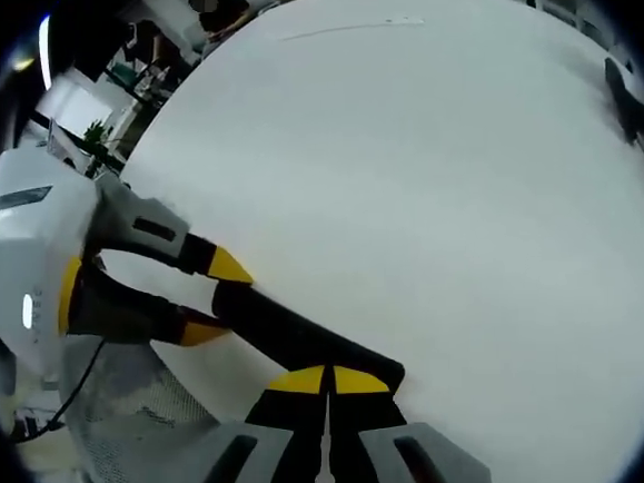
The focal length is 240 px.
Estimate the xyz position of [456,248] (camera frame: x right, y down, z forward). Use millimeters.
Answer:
(87, 4, 135)

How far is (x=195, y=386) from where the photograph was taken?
175mm

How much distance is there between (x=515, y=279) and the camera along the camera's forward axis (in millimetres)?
112

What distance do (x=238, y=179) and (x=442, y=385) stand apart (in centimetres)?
25.5

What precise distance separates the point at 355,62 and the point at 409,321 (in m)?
0.298

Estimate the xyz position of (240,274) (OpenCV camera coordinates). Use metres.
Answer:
(-0.060, 0.024, 0.166)

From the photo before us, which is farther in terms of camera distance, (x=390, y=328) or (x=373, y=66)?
(x=373, y=66)

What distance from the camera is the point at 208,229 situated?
0.227m

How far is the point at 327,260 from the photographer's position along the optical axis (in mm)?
166

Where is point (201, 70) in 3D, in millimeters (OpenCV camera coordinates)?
(-372, -537, 514)

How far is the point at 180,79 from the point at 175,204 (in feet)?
7.062

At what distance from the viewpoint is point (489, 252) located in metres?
0.125

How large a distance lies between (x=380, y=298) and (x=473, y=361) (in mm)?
75

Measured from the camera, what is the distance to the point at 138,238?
4.15 inches

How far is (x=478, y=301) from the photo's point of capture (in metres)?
0.119

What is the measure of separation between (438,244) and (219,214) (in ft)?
0.669

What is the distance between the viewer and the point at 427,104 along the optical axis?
0.581ft

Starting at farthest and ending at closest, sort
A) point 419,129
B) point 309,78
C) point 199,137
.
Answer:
1. point 199,137
2. point 309,78
3. point 419,129

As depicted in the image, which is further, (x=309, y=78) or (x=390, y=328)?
(x=309, y=78)

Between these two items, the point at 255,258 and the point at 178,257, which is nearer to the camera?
the point at 178,257

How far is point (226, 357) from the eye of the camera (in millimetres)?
172

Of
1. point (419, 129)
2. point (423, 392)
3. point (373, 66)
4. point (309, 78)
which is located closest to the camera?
point (423, 392)

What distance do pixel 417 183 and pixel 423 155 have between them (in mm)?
27
